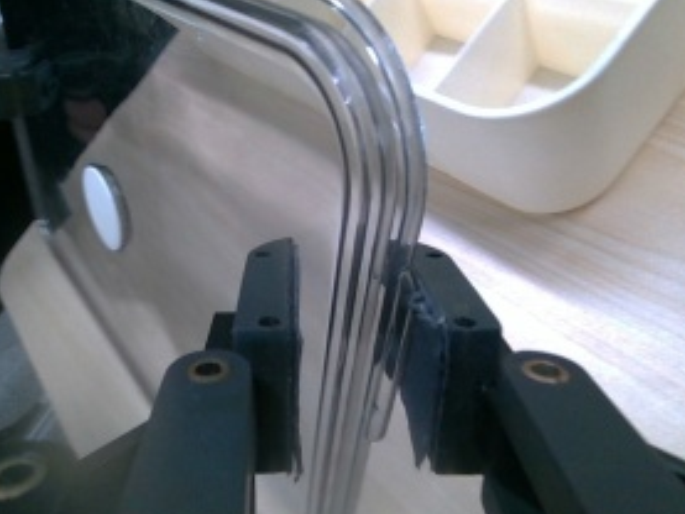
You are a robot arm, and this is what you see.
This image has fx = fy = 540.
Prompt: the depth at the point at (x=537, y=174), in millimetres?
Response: The camera is 174 millimetres from the point at (x=537, y=174).

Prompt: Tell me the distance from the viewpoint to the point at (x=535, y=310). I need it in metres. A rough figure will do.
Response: 0.20 metres.

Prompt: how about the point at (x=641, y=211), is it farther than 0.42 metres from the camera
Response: No

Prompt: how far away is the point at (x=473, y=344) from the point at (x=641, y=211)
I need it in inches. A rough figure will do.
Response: About 6 inches apart.

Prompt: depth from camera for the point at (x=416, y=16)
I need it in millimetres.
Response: It's about 247 millimetres away.

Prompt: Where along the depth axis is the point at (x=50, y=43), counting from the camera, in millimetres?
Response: 265 millimetres or so.

